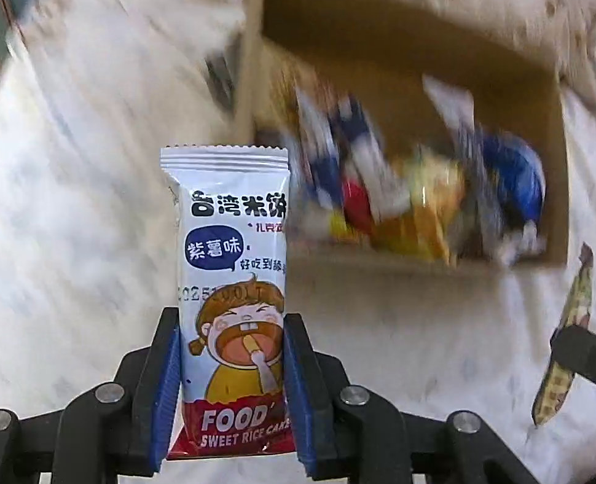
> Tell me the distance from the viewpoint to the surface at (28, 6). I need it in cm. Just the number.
34.0
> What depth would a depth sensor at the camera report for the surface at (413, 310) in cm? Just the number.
31.0
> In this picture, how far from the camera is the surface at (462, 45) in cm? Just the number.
27.7
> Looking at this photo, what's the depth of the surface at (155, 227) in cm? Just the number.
27.8
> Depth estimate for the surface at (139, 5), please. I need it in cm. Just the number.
38.4
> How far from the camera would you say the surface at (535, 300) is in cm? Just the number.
34.3
